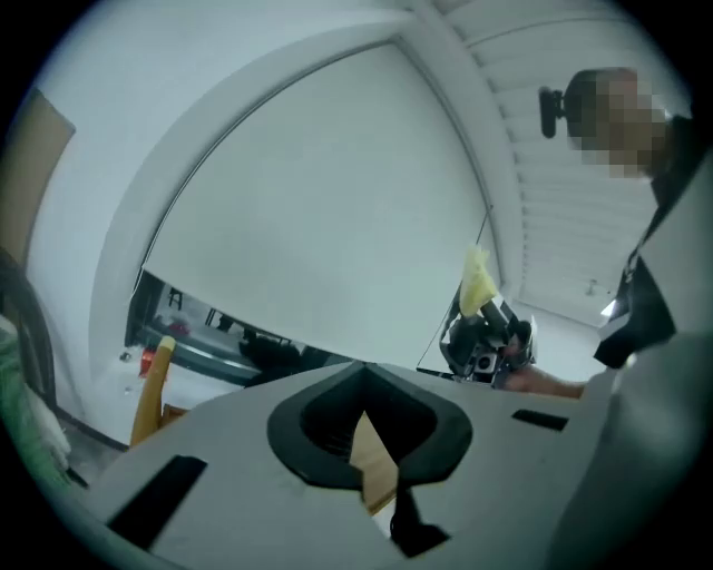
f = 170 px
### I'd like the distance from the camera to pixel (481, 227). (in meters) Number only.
1.438

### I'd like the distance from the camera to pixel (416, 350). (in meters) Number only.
1.201

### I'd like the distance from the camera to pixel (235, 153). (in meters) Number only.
0.390

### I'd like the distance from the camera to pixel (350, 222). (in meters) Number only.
0.677

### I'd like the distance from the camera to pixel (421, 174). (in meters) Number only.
0.841

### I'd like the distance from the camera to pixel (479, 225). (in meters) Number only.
1.402

